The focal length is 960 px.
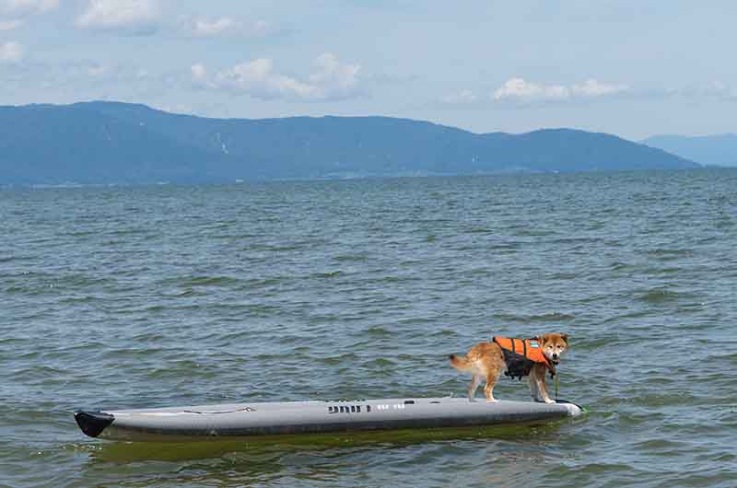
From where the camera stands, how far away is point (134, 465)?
11.7m

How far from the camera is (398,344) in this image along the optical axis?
1820cm

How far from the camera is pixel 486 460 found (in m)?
11.6

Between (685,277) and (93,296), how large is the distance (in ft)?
51.9

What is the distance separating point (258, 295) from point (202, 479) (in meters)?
14.1

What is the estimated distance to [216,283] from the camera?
27.8m

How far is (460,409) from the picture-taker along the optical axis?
12.5m

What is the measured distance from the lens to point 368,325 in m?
20.1

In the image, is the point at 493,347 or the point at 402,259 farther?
the point at 402,259

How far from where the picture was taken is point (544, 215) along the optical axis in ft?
180

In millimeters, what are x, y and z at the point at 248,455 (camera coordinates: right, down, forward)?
(-1492, 2623, 11953)

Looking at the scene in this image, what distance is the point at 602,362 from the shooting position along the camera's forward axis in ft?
53.5

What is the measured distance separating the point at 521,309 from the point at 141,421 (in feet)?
37.2

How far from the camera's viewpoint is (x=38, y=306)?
2438 centimetres

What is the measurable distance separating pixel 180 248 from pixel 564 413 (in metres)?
29.4

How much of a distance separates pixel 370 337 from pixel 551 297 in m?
5.82

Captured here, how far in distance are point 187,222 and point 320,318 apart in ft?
139

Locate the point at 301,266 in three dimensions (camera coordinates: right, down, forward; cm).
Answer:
(-217, 73, 3133)

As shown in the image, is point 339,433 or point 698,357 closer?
point 339,433

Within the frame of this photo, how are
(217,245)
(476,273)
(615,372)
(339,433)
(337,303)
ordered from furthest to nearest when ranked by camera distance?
(217,245) > (476,273) > (337,303) > (615,372) > (339,433)

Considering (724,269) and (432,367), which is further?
(724,269)

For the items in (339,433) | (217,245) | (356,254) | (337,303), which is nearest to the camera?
(339,433)

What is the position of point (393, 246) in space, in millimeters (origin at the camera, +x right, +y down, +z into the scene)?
(989, 90, 37625)
